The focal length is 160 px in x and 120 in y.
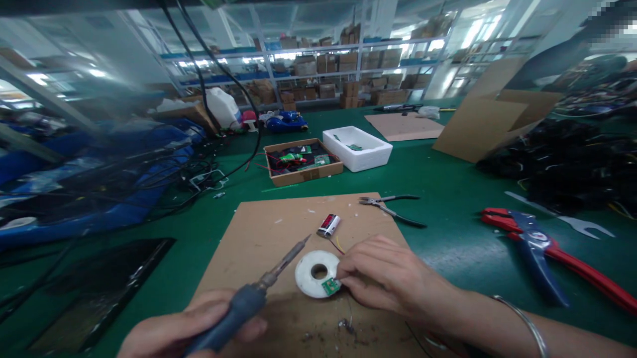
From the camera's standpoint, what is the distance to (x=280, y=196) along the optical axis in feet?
1.260

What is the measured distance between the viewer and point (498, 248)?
248 mm

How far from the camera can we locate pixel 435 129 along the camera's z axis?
648mm

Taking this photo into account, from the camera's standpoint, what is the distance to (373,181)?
1.295 ft

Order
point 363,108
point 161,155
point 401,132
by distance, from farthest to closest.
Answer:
point 363,108 > point 401,132 > point 161,155

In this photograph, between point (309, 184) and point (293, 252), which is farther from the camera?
point (309, 184)

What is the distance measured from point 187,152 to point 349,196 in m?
0.602

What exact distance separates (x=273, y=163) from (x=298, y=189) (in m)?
0.162

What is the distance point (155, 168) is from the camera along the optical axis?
0.400 metres

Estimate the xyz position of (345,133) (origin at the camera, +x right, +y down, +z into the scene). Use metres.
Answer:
(0.091, -0.202, 0.532)

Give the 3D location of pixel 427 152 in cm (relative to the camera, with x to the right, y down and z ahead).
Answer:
(34.6, -10.8, 49.8)

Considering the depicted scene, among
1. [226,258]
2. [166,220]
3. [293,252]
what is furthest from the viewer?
[166,220]

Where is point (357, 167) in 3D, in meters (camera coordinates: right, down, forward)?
(0.102, -0.036, 0.418)

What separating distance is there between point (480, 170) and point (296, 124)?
2.224ft

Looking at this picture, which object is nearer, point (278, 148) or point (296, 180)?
point (296, 180)

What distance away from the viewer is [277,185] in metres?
0.391

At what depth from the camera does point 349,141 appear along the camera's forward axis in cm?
55.4

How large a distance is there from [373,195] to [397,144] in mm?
339

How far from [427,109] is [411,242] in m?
0.863

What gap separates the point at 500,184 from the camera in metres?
0.362

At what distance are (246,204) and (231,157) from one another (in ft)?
1.088

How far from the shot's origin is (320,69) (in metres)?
3.142

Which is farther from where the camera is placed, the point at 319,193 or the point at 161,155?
the point at 161,155
